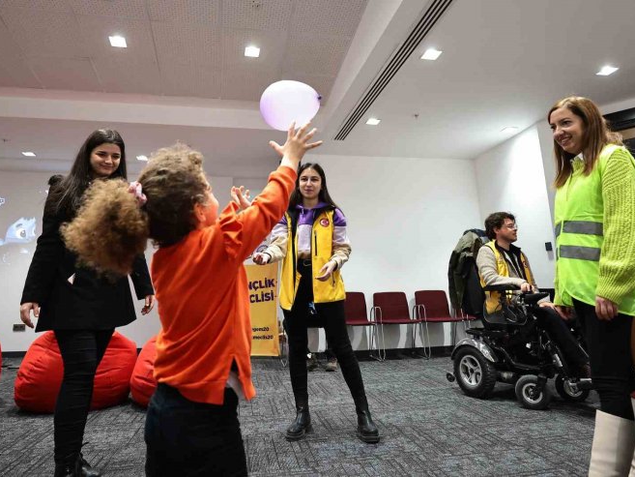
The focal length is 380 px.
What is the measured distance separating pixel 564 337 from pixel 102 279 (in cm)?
271

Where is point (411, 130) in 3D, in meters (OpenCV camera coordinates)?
(1.30, -1.50, 5.19)

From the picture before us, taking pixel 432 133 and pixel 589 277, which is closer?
pixel 589 277

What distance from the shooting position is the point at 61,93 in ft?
15.3

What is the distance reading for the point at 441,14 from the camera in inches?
117

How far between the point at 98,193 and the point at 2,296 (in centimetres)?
720

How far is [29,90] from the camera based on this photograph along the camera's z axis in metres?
4.64

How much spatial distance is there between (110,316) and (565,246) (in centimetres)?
173

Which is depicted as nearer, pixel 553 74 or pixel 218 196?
pixel 553 74

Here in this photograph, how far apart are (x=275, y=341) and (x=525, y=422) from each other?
10.7 feet

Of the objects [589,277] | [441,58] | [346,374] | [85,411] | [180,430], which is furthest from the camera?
[441,58]

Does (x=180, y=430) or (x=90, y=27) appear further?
(x=90, y=27)

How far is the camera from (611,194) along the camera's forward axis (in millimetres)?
1117

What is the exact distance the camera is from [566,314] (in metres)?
1.41

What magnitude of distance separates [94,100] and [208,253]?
4.88 metres

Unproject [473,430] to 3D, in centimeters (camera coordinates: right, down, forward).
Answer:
(88, 109, 212)

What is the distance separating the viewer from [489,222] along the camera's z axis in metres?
3.06

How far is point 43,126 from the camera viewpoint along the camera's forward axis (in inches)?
189

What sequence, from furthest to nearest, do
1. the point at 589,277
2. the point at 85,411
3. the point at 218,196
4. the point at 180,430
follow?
the point at 218,196 → the point at 85,411 → the point at 589,277 → the point at 180,430

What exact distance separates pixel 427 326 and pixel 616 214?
15.9 feet

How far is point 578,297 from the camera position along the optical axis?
45.9 inches

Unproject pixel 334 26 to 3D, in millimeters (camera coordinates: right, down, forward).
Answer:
(174, -2084, 3725)

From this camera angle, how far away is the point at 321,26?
3714mm
